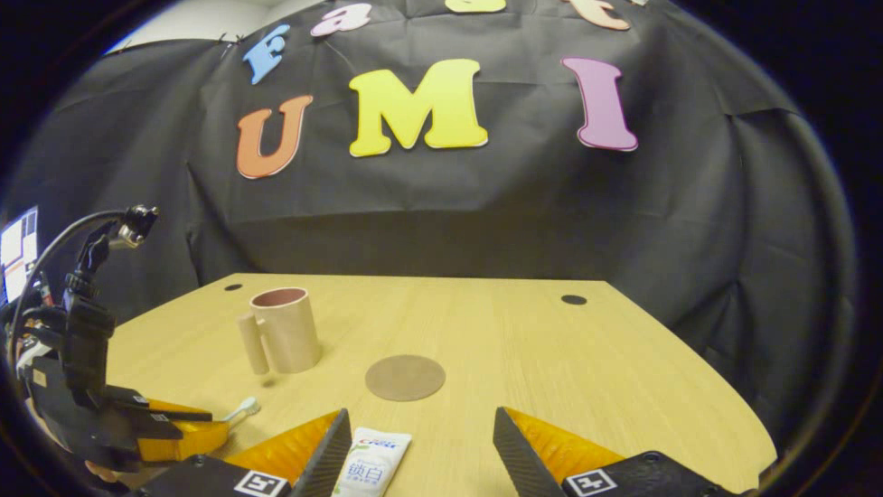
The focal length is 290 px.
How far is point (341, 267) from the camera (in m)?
0.756
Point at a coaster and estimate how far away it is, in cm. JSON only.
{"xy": [404, 378], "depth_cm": 33.1}
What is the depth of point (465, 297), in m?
0.580
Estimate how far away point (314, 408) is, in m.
0.271
